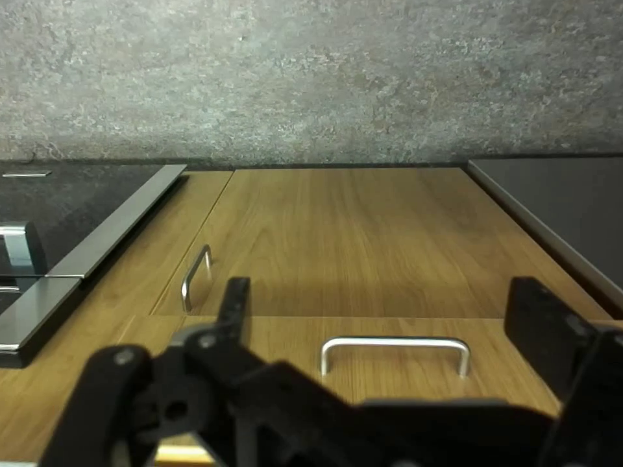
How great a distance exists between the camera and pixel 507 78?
0.997 meters

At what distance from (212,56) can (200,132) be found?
160mm

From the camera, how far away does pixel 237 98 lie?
3.293 feet

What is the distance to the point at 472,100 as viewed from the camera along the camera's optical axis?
3.328ft

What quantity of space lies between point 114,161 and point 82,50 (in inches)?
9.36

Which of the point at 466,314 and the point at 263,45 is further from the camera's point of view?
the point at 263,45

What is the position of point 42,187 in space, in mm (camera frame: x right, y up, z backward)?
(-455, 77, -780)

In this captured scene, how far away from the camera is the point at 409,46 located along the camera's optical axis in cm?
96.9

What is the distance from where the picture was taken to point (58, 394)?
14.26 inches

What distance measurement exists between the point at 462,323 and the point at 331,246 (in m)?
0.234

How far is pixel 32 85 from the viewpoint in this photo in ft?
3.258

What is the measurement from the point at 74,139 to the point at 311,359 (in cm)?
90.6

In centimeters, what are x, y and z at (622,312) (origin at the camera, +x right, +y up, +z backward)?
(29.4, -7.5, -47.2)

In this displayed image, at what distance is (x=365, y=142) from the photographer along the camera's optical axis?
3.431 ft

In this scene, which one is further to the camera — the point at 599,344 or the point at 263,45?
the point at 263,45

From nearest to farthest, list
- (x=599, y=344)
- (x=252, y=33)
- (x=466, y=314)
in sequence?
(x=599, y=344) < (x=466, y=314) < (x=252, y=33)

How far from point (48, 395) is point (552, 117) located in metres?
1.042

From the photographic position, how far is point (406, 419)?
93 millimetres

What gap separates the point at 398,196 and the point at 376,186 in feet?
0.215

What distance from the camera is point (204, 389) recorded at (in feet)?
0.361

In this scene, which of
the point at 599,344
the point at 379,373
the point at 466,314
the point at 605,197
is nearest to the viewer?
the point at 599,344

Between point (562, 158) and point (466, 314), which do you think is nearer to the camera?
point (466, 314)

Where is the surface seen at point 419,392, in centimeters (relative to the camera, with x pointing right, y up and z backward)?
(7.7, -11.4, -34.7)
